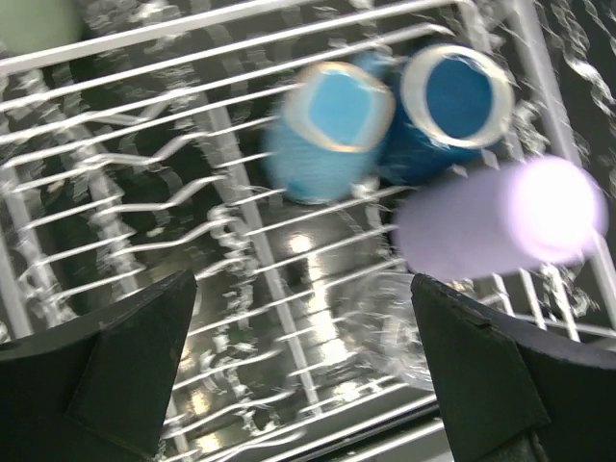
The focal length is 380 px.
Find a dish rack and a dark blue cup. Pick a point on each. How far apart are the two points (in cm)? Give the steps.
Dish rack: at (272, 387), depth ≈ 32.8 cm
Dark blue cup: at (454, 93), depth ≈ 25.0 cm
Gap in the image plane ≈ 26.3 cm
Depth gap = 32.8 - 25.0 = 7.8 cm
Distance = √(gap in the image plane² + depth gap²) = √(26.3² + 7.8²) = 27.4 cm
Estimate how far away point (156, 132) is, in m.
0.323
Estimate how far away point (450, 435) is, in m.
0.111
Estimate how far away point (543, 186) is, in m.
0.202
